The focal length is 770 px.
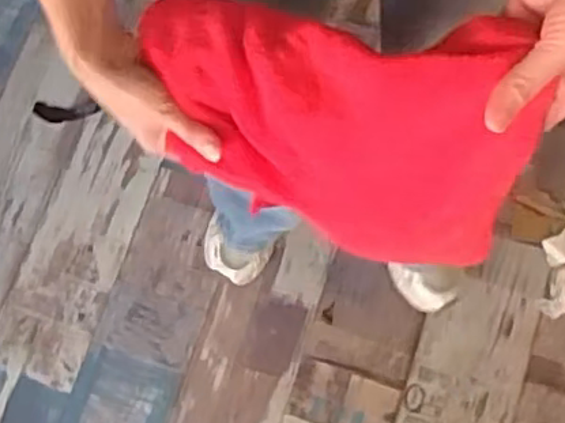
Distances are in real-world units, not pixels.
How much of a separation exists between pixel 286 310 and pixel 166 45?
0.76 metres

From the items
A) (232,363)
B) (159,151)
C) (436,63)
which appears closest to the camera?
(436,63)

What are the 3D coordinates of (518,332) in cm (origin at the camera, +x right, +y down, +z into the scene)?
(36.4, 19.0, 128.0)

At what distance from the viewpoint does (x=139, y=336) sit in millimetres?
1233

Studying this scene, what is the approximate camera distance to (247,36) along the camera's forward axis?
1.829ft

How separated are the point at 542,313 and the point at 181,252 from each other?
580 millimetres

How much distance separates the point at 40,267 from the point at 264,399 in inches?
16.70

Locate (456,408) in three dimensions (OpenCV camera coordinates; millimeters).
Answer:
(261, 301, 1232)

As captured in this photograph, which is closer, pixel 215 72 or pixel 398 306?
pixel 215 72

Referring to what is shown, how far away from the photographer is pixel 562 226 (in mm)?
1326

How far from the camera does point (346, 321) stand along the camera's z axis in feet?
4.16

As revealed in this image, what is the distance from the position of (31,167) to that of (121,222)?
0.19 metres

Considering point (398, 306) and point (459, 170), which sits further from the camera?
point (398, 306)

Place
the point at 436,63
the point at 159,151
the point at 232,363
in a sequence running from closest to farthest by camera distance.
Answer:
the point at 436,63
the point at 159,151
the point at 232,363

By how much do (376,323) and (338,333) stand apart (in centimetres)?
6.4

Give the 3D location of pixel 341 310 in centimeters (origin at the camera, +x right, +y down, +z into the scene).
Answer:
(9.1, 15.9, 127.1)

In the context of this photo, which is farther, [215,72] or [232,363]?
[232,363]

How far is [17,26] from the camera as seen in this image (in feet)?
4.43

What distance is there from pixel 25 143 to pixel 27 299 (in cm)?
27.8

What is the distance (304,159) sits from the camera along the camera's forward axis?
563 mm

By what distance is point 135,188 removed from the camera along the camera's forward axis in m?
1.30

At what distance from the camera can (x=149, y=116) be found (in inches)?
23.12

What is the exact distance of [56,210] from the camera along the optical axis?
4.203 ft
